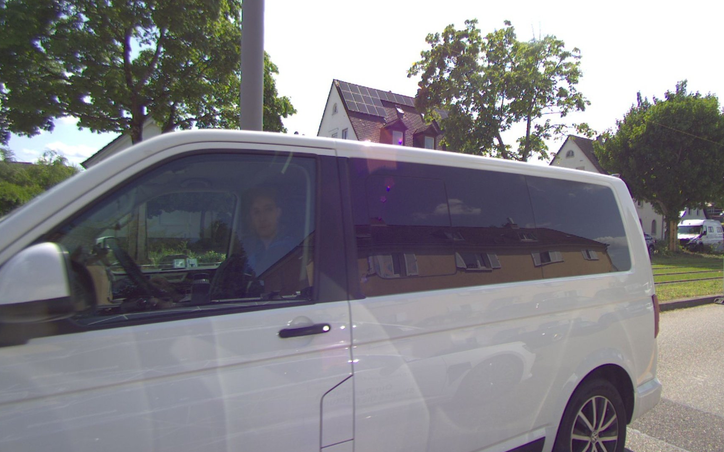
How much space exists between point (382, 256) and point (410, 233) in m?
0.34

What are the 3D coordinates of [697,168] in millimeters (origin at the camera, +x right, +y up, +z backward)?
(23152, 3816, -27902)

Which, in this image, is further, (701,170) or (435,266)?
(701,170)

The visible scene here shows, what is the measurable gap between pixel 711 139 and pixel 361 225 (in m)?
33.1

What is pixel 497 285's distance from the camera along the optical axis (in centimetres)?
205

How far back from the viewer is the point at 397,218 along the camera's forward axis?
92.7 inches

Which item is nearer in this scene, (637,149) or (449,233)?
(449,233)

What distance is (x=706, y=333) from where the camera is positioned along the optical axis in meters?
6.53

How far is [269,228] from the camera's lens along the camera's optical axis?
1.59 metres

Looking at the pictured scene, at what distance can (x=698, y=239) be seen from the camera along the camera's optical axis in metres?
31.0

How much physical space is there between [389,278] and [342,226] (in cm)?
47

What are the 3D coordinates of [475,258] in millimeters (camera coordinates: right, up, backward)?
(584, -162, -2106)

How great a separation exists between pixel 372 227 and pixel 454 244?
443 mm

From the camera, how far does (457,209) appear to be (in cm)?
207

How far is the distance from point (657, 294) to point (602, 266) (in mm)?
659

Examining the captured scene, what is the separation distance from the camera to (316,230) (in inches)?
64.2

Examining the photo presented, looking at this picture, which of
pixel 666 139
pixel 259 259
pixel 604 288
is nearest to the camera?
pixel 259 259

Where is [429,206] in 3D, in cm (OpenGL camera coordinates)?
(35, 10, -211)

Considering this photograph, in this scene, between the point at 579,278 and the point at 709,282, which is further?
the point at 709,282

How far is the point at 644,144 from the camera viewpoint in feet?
89.6

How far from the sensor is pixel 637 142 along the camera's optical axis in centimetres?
2731

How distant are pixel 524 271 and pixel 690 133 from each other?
33.8m

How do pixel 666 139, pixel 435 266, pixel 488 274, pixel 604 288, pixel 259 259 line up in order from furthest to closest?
1. pixel 666 139
2. pixel 604 288
3. pixel 488 274
4. pixel 435 266
5. pixel 259 259
